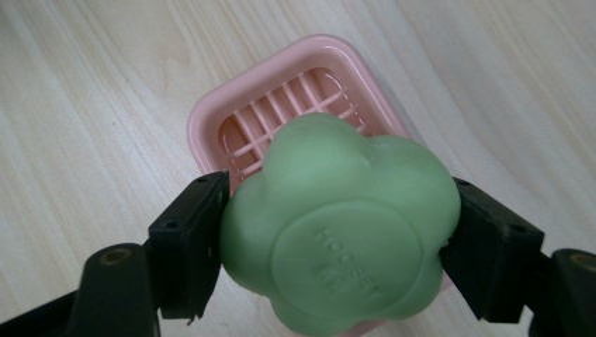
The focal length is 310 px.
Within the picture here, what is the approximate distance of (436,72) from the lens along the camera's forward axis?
161mm

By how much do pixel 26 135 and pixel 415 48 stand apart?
225 mm

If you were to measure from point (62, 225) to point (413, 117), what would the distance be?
0.667ft

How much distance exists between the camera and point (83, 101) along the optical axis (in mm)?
174

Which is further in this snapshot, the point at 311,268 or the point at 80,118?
the point at 80,118

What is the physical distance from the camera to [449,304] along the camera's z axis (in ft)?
0.51

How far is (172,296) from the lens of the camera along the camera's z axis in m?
0.07

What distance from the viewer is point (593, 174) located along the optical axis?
15.4 cm

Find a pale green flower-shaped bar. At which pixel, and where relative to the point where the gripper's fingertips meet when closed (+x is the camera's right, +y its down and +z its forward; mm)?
(340, 235), offset (1, 9, -42)

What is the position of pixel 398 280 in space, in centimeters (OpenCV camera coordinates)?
(2.5, 2.8, 7.5)

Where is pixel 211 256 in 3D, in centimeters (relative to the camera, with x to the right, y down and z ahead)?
(-2.3, 2.4, 8.1)

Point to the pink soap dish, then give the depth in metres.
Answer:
(211, 120), 0.135 metres

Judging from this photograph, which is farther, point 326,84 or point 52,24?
point 52,24

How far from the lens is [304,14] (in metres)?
0.17

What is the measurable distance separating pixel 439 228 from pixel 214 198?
0.06m

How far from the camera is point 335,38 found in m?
0.13

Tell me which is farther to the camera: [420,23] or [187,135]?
[420,23]

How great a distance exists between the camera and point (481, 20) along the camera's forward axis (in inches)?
6.33
